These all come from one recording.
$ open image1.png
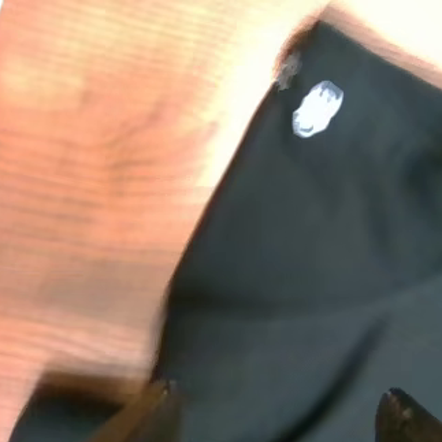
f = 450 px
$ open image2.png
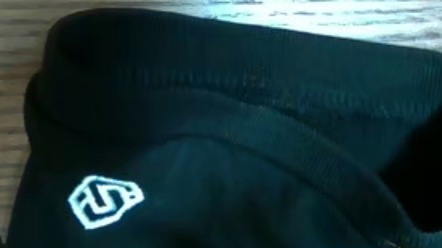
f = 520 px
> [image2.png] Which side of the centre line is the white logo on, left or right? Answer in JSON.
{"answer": "left"}
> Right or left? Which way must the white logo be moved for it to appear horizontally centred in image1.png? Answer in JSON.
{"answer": "left"}
